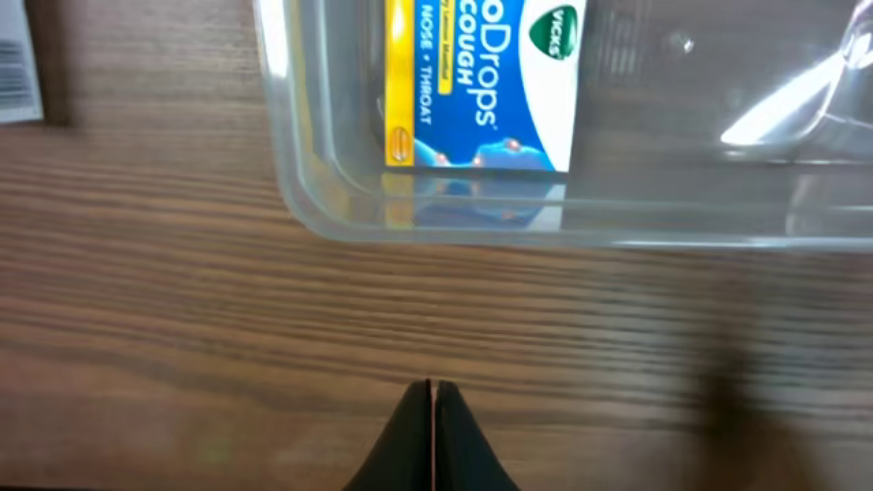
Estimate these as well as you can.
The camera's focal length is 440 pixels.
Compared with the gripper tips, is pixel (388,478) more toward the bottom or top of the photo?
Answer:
Pixel (388,478) is nearer the bottom of the photo than the gripper tips.
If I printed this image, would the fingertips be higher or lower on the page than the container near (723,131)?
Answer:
In the image, the fingertips appear lower than the container near (723,131).
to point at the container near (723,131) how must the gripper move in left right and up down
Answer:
The horizontal and vertical correction to target the container is 14.3 centimeters right and 2.7 centimeters up.
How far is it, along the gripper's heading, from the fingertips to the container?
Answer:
In the pointing direction, the distance still to close between the jaws and the container is 15.3 centimeters.
